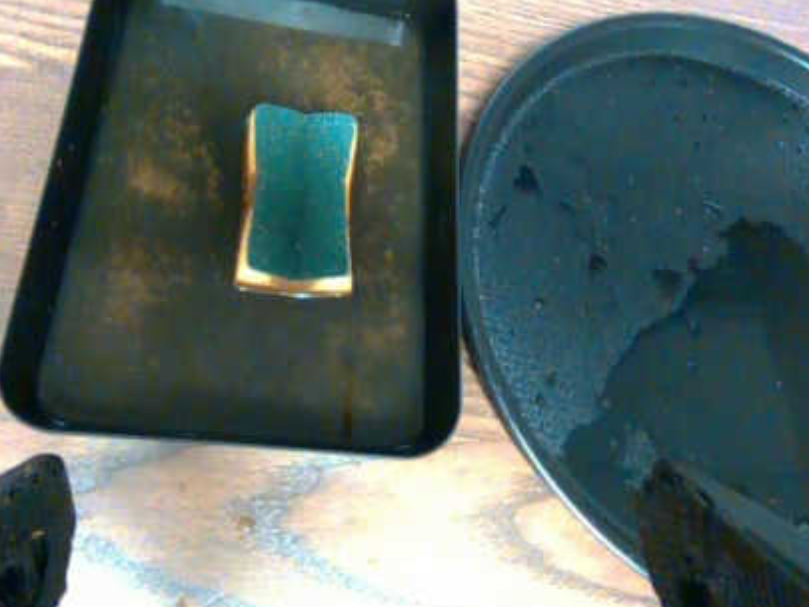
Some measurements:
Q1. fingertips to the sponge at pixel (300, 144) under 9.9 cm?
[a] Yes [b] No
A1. b

